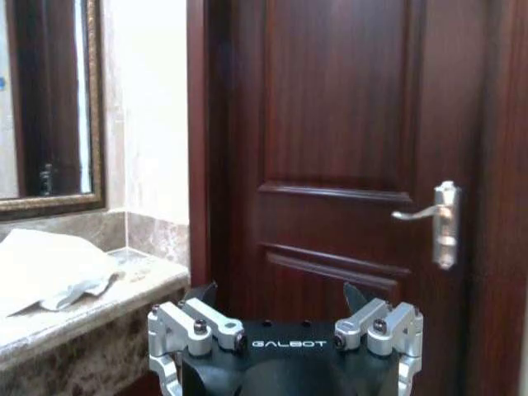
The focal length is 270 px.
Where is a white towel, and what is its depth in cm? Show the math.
Pixel: (48, 268)
Edges: (59, 234), (59, 308)
Size in pixels = 308 - 234 = 74 px
Physical size ≈ 18.7 cm
Depth = focal length * physical size / size in pixels = 270 * 18.7 / 74 = 68.2 cm
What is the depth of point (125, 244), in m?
1.042
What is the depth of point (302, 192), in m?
0.761
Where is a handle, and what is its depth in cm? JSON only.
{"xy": [444, 214], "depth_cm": 56.7}
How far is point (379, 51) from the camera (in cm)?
63.5
